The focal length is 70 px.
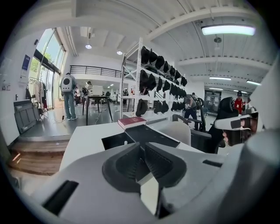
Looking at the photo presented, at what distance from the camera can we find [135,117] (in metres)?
0.667

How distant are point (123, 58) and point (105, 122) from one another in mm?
1675

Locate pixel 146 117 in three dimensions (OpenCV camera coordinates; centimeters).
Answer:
(9.0, 12.1, 112.6)

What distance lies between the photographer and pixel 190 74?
128.47 inches

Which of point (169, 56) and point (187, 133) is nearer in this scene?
point (187, 133)

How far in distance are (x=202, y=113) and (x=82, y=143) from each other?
1.448 metres

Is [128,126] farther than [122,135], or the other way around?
[128,126]

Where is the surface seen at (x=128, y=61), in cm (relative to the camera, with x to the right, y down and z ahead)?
(-26.7, -108.8, 122.3)

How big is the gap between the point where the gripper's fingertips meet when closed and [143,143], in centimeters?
16.2

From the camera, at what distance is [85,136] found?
1.078ft

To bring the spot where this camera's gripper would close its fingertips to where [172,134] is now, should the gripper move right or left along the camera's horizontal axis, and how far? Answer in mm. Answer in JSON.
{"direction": "right", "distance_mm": 329}

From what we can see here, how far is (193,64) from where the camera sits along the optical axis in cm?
221.6

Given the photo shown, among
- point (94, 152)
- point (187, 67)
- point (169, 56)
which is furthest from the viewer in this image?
point (187, 67)

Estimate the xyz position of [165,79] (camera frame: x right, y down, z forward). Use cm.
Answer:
(49.6, -64.9, 121.8)

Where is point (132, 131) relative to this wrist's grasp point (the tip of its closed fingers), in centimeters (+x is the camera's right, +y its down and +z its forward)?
(-5.4, 5.5, 22.6)

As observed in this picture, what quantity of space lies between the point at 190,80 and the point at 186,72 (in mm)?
1115

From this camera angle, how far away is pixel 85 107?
123.14 inches

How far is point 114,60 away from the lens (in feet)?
14.611

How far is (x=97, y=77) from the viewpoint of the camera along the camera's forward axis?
14.097ft

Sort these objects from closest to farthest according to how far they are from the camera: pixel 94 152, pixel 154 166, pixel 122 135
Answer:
pixel 154 166, pixel 94 152, pixel 122 135

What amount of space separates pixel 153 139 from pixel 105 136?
289 mm

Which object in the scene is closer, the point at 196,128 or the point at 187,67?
the point at 196,128

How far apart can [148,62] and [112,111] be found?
259.3 centimetres

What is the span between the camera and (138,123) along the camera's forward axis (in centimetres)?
54.9

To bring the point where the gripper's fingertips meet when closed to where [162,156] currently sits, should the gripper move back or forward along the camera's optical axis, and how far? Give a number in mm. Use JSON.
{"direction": "back", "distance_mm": 49}

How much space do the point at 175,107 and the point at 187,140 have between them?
1.261m

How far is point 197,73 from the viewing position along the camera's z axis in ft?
9.435
